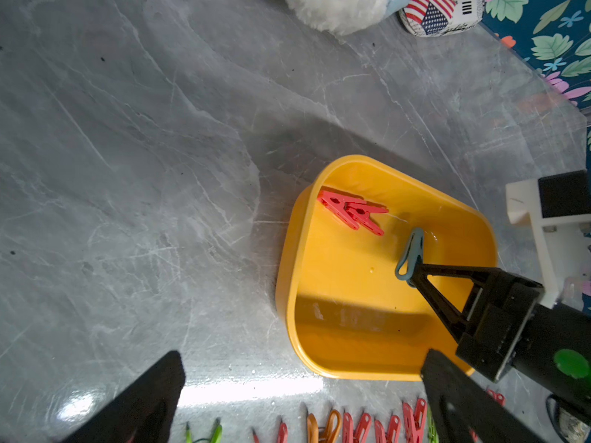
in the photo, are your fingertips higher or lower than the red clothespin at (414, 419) higher
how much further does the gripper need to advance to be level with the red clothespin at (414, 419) 4.2 in
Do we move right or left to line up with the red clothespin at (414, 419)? right
